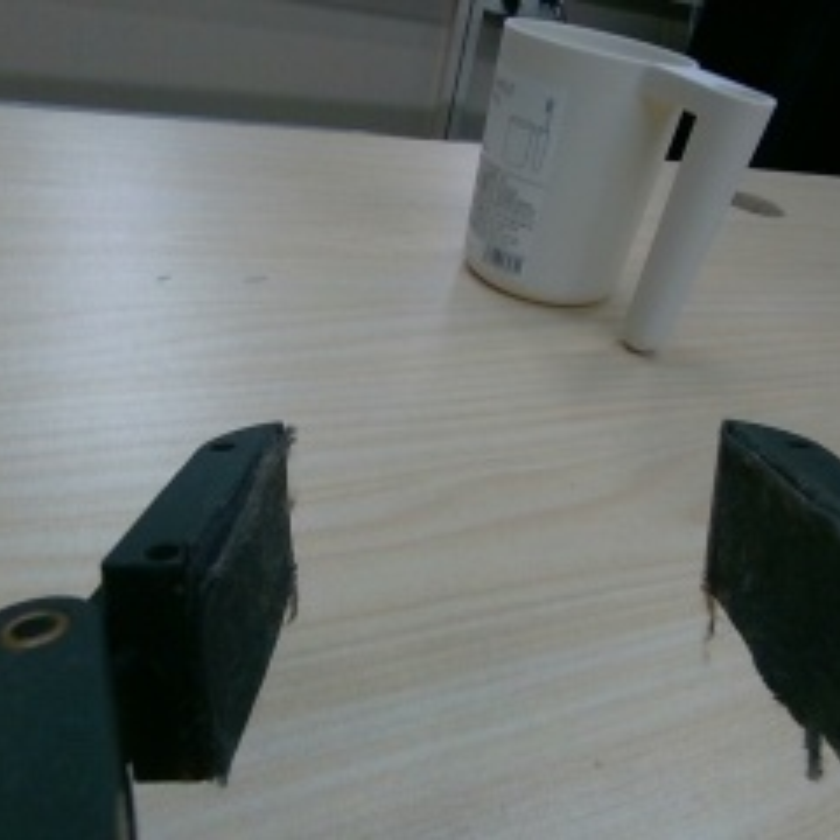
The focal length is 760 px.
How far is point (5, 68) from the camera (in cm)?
134.7
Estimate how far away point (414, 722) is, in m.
0.147
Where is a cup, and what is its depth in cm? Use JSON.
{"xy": [589, 92], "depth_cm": 26.4}
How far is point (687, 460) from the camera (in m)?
0.242
